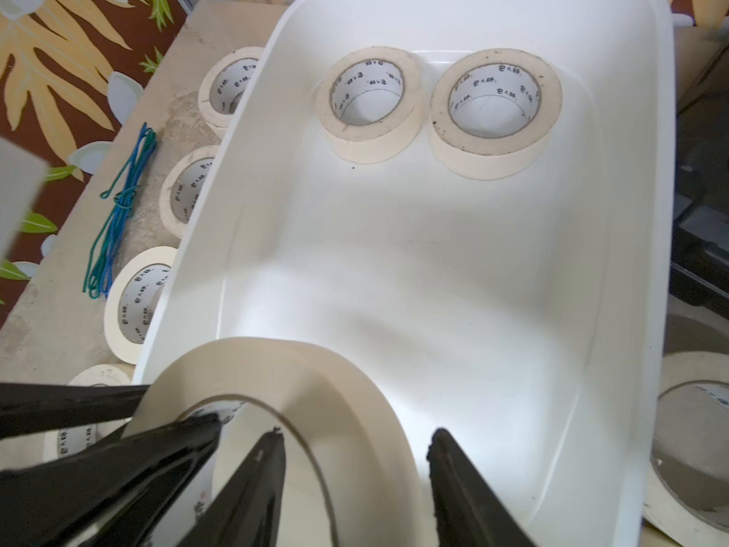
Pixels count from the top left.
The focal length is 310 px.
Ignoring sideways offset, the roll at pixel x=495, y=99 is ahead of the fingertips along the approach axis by 30.6 cm.
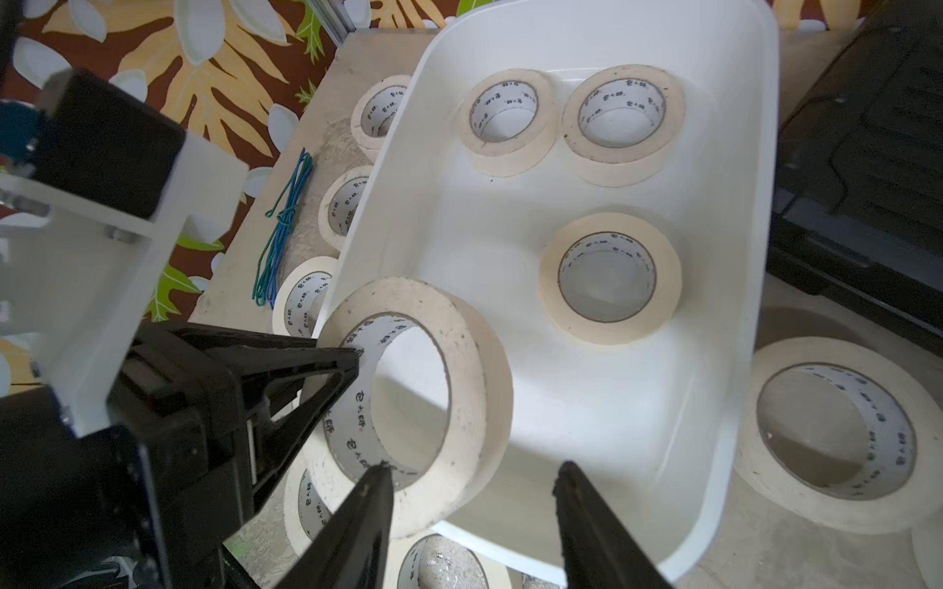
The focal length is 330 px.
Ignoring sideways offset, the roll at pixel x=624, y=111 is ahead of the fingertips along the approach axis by 35.7 cm.
